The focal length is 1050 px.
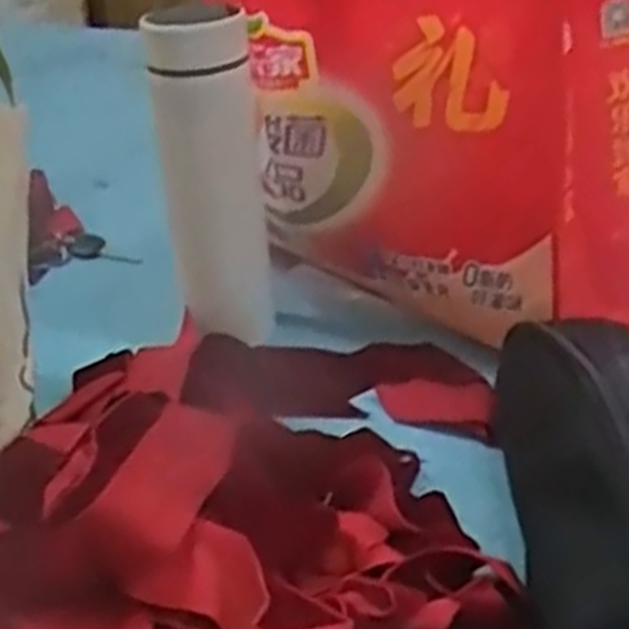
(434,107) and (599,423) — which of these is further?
(434,107)

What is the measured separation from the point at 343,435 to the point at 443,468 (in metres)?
0.06

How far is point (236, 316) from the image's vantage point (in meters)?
0.73

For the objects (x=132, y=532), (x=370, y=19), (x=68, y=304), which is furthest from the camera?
(x=68, y=304)

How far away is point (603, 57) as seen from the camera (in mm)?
588

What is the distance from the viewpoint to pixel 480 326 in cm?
65.0

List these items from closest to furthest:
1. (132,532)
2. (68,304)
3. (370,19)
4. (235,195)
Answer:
(132,532), (370,19), (235,195), (68,304)

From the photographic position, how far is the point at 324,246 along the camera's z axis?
0.70 m

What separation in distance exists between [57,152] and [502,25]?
2.327ft

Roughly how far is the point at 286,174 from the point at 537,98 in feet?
0.58

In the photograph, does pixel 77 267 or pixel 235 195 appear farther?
pixel 77 267

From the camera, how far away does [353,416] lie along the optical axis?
612mm

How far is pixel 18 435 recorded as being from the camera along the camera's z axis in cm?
56.8

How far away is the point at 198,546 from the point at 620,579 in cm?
16.6

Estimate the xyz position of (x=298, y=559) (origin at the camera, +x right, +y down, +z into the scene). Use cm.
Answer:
(-0.7, 10.9, 47.3)

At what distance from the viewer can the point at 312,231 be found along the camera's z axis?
696mm

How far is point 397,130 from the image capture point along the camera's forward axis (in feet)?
2.00

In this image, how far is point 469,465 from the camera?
57.1 cm

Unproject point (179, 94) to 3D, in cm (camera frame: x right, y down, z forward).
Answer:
(-7.9, -13.0, 61.1)

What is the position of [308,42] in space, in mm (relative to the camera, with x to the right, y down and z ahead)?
(-4, -159, 608)

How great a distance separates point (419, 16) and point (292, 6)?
7.6cm

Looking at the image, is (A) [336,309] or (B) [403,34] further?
(A) [336,309]

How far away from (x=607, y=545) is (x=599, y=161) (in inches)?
10.30
